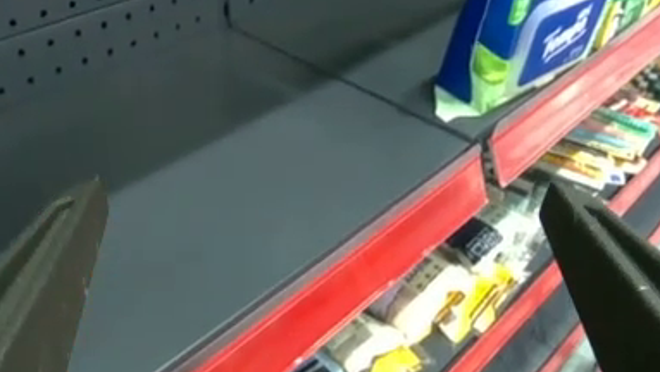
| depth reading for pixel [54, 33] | 48.1 cm |
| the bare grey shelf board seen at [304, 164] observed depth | 41.6 cm |
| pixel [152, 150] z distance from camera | 42.6 cm |
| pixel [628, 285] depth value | 10.2 cm |
